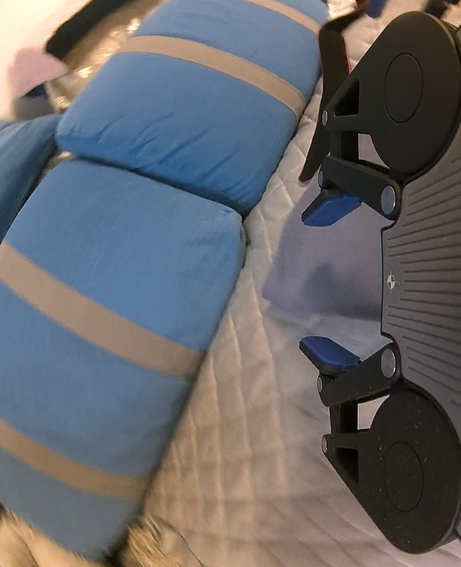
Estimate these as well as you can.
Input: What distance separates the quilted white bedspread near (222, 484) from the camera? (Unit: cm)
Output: Looks like 23.7 cm.
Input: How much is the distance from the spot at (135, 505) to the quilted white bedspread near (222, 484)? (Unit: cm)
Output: It's about 17.3 cm.
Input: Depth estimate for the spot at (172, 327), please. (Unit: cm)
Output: The depth is 30.7 cm.
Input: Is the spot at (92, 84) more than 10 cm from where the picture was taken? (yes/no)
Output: yes
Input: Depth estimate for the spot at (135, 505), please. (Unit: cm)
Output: It's about 28.4 cm away.
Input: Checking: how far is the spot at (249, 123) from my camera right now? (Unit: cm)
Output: That's 32.7 cm.
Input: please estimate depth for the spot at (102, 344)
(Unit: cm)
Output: The spot at (102, 344) sits about 27.8 cm away.
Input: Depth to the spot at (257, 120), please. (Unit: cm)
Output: The camera is 32.9 cm from the spot at (257, 120).
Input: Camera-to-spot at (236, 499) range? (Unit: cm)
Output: It's 21.4 cm away.
